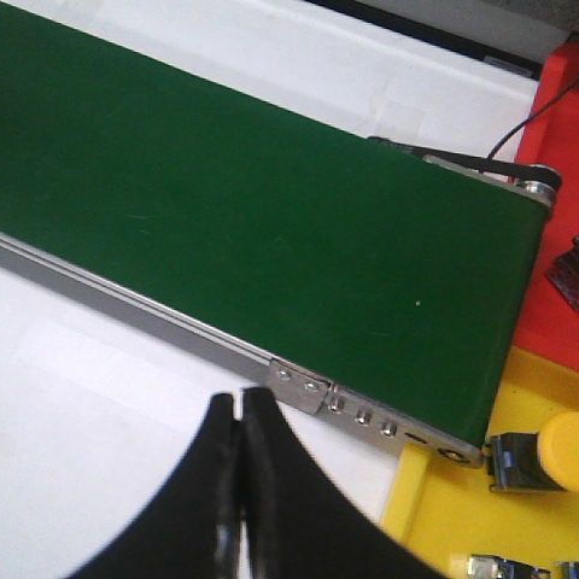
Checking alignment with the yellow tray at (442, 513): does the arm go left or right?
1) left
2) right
2
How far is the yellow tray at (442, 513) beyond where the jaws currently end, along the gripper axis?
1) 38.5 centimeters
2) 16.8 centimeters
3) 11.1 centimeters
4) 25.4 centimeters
2
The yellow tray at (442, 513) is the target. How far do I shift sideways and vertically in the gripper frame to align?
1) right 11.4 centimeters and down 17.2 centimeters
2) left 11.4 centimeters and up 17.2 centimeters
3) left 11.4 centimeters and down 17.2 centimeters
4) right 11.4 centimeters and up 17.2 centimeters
1
